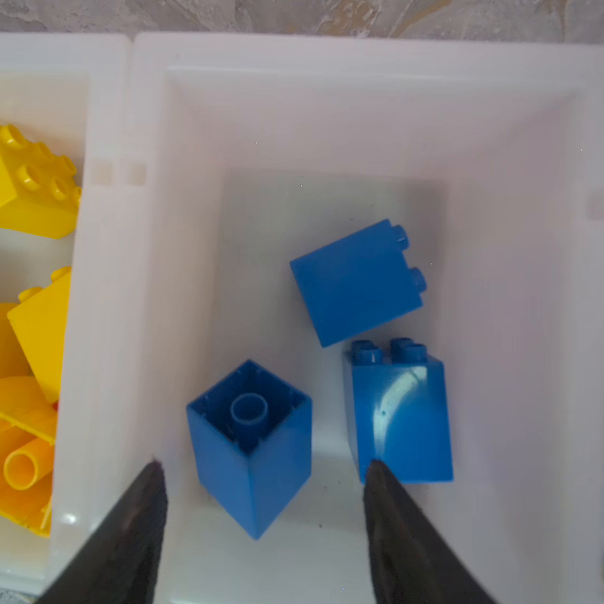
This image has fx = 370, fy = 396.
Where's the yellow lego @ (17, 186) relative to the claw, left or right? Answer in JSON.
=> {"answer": "left"}
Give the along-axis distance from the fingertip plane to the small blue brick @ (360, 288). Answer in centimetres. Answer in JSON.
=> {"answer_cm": 5.3}
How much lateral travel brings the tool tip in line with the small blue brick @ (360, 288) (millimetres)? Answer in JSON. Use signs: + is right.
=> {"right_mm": 36}
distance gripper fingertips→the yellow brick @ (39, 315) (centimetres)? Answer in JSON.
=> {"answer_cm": 10.6}
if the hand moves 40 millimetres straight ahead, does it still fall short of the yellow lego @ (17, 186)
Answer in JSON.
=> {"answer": true}
